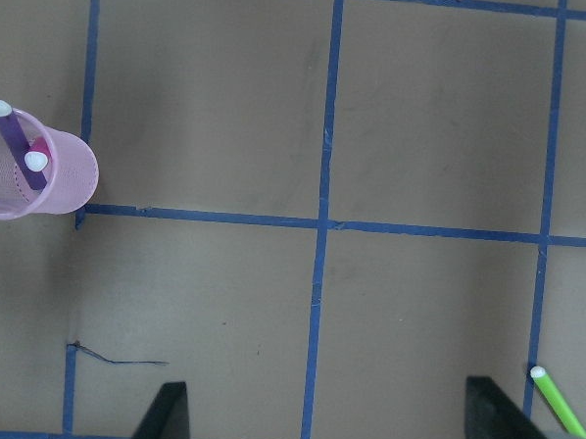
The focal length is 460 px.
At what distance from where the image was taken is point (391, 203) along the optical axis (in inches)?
18.80

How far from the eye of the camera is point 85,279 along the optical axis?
1.514 ft

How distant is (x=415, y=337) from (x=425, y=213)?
132 millimetres

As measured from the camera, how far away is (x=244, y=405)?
47.4 centimetres

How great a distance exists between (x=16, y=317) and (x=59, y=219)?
11.0cm

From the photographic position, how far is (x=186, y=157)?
1.523 ft

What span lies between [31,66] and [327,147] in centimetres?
30.7

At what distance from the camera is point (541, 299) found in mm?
489

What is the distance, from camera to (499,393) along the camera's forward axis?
5.15 inches

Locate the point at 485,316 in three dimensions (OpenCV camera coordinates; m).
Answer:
(0.205, 0.103, 0.486)

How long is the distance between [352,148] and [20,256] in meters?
0.355

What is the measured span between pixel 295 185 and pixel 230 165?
0.228 ft

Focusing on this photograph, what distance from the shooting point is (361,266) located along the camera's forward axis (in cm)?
47.7

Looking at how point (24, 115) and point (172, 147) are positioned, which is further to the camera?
point (172, 147)

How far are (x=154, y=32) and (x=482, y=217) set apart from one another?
38.8cm

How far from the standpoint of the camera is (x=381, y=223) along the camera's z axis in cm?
47.7

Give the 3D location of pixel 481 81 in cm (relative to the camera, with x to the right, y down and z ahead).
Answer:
(19.7, -14.4, 48.0)

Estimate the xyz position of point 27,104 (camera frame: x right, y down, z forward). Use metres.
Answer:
(-0.265, -0.115, 0.454)

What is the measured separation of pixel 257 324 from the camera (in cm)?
47.2

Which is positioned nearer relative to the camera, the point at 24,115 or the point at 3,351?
the point at 24,115
